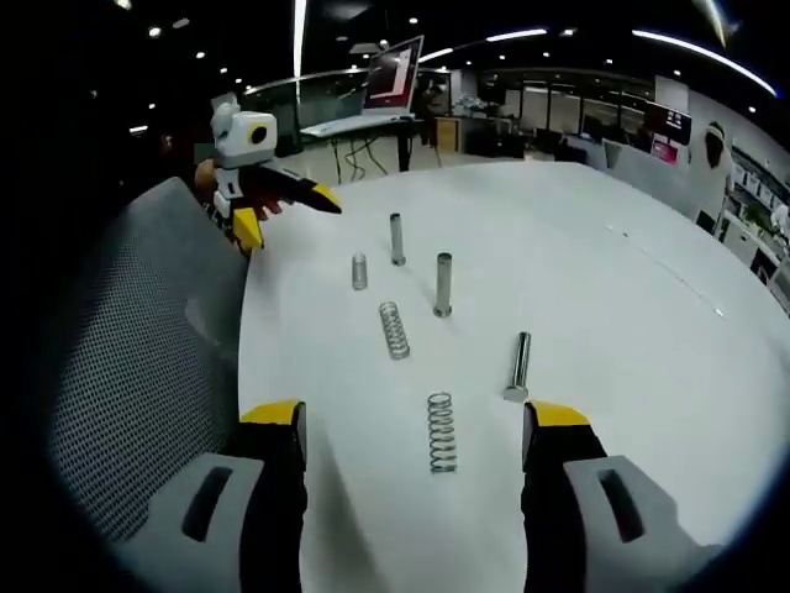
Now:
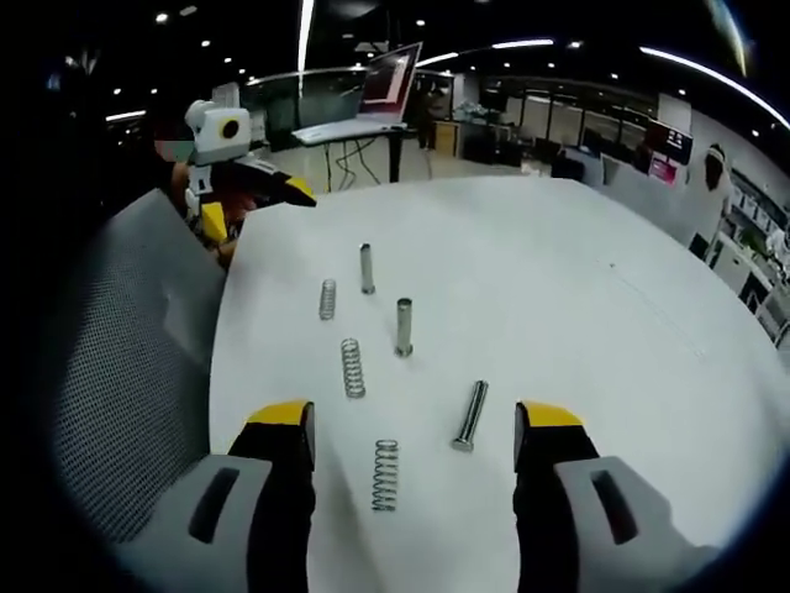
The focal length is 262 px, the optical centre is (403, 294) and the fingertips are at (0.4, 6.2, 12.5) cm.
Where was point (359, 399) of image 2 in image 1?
[404, 359]
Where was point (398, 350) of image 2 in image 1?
[436, 310]
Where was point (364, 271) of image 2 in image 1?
[394, 241]
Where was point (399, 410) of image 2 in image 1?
[446, 367]
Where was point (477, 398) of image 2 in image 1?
[522, 347]
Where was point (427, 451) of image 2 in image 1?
[480, 403]
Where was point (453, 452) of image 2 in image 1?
[505, 402]
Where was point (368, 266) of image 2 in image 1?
[398, 236]
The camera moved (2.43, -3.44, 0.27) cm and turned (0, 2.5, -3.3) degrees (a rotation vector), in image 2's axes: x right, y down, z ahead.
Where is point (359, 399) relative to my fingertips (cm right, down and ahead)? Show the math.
In image 1: (404, 359)
Lens distortion: too large to triangulate
Depth by eye: about 19.7 cm
Right of the camera: about -3.5 cm
Down from the camera: about 8.5 cm
From the fingertips = (right, down, depth) - fingertips = (-3.5, 8.5, 19.7) - (0.4, 6.2, 12.5) = (-3.9, 2.3, 7.2) cm
If I closed now, would that point be between the fingertips? no
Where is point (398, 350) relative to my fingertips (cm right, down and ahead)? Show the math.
In image 1: (436, 310)
Lens distortion: small
Without the rotation = (436, 310) rotated by (0, -2.5, 3.3) degrees = (423, 311)
Parallax in y = 311 - 350 = -39 px
Pixels from centre = 311 - 294 = 17 px
Depth = (focal length * move down - pixels from centre * move ahead) / parallax = (262 * (-3.44) - 17 * 0.27) / (-39) = (-901.28 - 4.59) / (-39) = -905.87 / (-39) = 23.2 cm
Right of the camera = (x - centre x) * depth / focal length = (398 - 403) * 23.2 / 262 = -0.4 cm
Down from the camera = (y - centre y) * depth / focal length = (350 - 294) * 23.2 / 262 = 5.0 cm
From the fingertips = (right, down, depth) - fingertips = (-0.4, 5.0, 23.2) - (0.4, 6.2, 12.5) = (-0.8, -1.2, 10.7) cm
If I closed now, would that point be between the fingertips? no
